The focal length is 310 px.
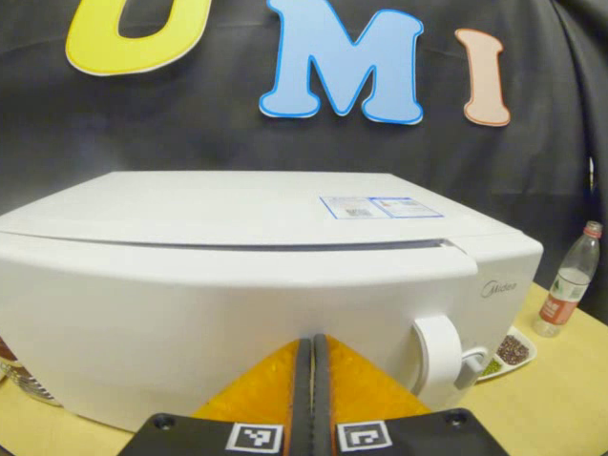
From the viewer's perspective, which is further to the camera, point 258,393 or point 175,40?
point 175,40

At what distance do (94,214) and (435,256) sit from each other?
23.3cm

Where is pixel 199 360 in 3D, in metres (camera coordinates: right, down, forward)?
(-0.058, 0.085, 0.150)

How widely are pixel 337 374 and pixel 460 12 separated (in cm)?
93.9

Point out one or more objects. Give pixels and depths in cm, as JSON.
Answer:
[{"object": "white box-shaped microwave oven", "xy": [232, 281], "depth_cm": 13.3}, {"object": "white door handle", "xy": [437, 348], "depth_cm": 13.7}]

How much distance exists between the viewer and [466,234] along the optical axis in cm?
18.4

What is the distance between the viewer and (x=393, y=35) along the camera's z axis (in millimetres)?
547

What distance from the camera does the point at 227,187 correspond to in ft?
0.955

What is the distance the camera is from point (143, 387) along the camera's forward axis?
0.157 m

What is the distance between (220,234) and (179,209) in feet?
0.210

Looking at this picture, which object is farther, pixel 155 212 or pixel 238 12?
pixel 238 12

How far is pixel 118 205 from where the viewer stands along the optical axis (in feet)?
0.708

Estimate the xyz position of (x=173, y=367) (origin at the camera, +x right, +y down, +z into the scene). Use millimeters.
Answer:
(-76, 95, 151)

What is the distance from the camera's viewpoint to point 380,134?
0.636 metres

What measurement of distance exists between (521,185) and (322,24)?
711 millimetres

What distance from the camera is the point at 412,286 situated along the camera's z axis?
0.146 meters

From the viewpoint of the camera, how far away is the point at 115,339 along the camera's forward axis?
5.49 inches

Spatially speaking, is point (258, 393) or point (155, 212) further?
point (155, 212)
